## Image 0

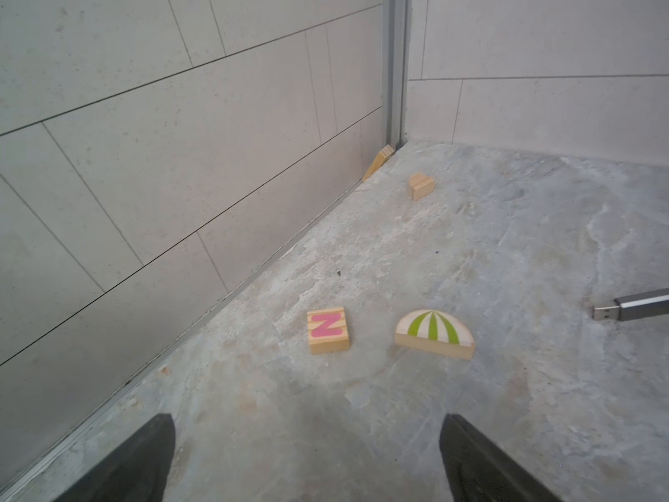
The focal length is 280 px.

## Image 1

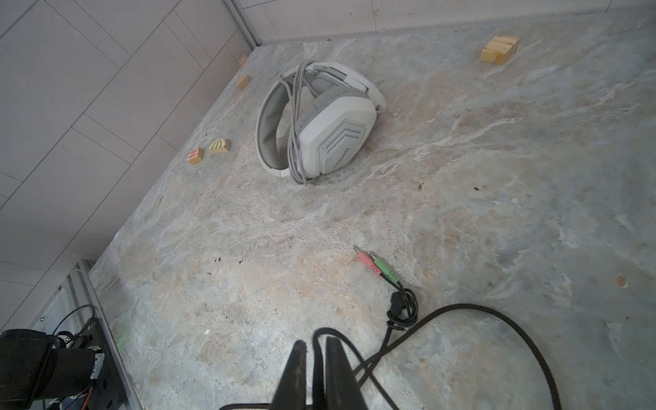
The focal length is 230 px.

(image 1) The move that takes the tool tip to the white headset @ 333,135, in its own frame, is 24 millimetres to the right, 48 millimetres up and 228 millimetres forward.
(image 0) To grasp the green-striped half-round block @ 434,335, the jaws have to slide right.
